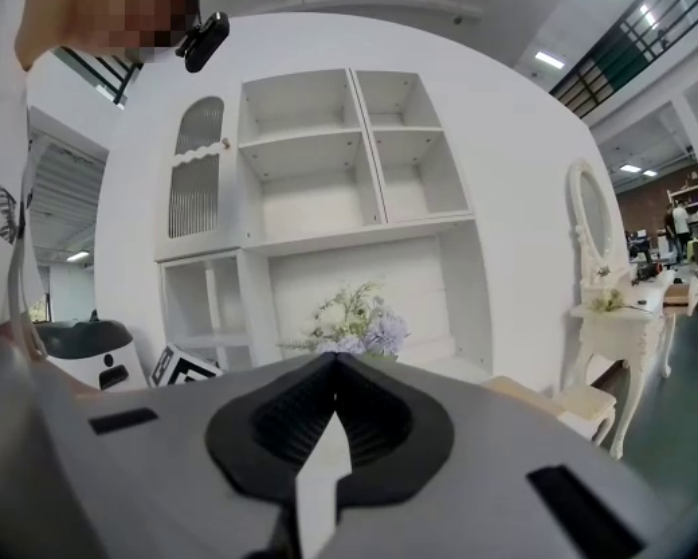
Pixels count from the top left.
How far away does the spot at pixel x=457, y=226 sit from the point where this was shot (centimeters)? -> 63.5 centimeters
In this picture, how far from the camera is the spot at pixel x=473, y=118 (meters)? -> 0.812 meters
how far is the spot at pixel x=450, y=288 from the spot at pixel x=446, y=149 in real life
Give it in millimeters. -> 514 millimeters
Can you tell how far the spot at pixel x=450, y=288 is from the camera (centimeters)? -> 76.8 centimeters
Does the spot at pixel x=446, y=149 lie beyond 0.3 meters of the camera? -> yes
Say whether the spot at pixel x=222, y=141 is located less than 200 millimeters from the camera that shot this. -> no
